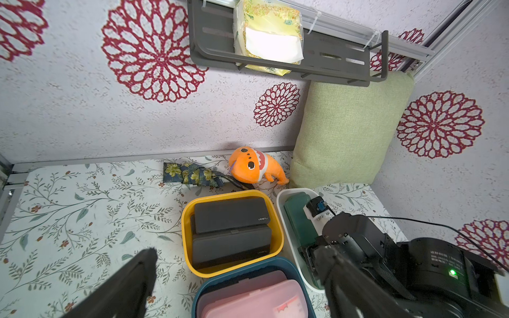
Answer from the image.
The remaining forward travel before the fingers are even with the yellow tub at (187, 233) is 0.223m.
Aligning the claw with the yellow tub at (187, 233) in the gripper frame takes 0.122m left and 0.236m down.
